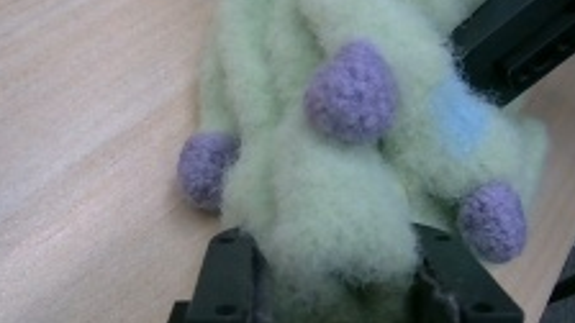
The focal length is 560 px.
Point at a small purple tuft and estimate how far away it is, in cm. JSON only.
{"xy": [350, 96], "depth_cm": 9.5}
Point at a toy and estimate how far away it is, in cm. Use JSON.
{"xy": [347, 147], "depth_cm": 9.0}
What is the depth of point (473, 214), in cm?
10.4
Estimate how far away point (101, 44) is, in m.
0.13
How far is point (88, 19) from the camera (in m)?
0.13
